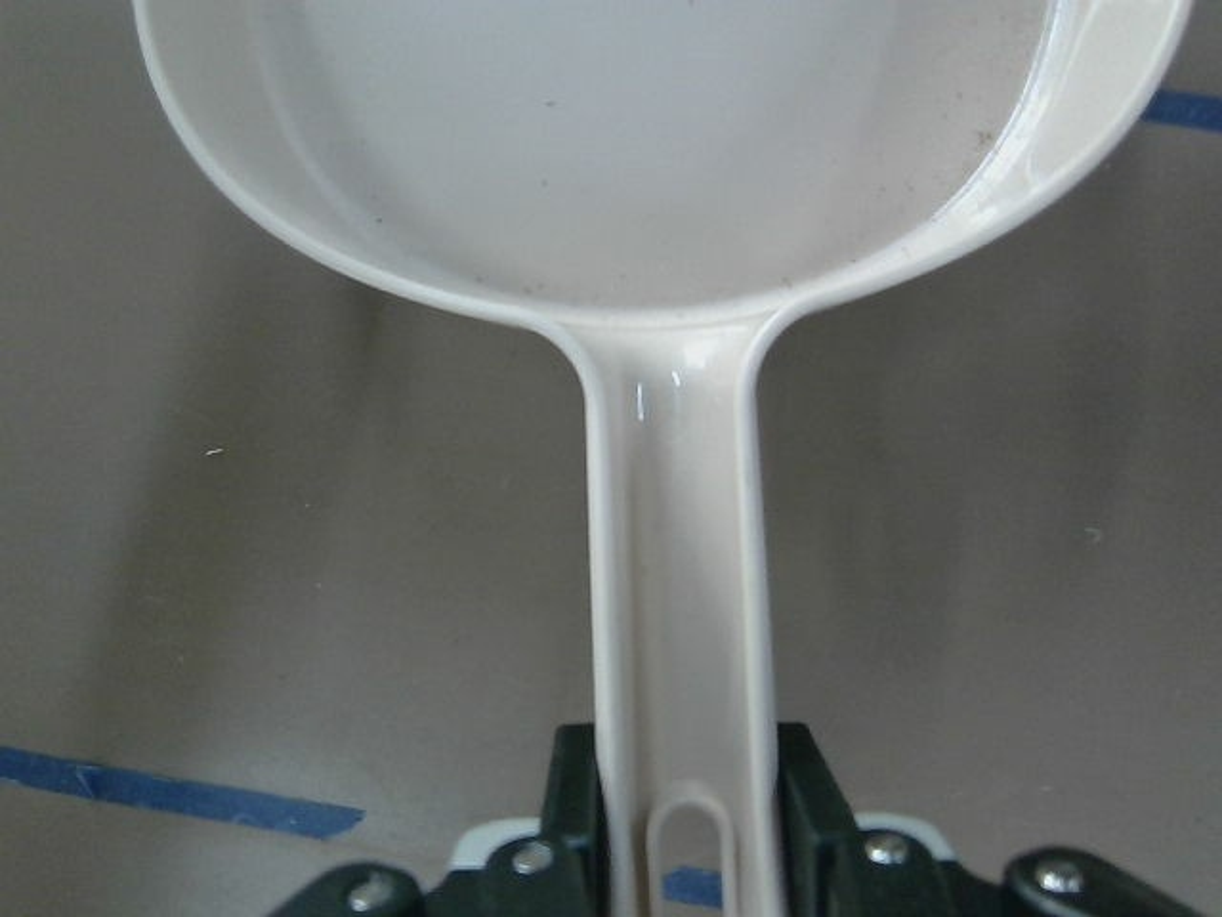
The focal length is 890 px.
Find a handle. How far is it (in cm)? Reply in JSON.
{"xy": [684, 721], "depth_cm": 14.7}
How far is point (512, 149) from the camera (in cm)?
22.1
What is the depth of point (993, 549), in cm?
27.2
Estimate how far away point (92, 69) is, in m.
0.28
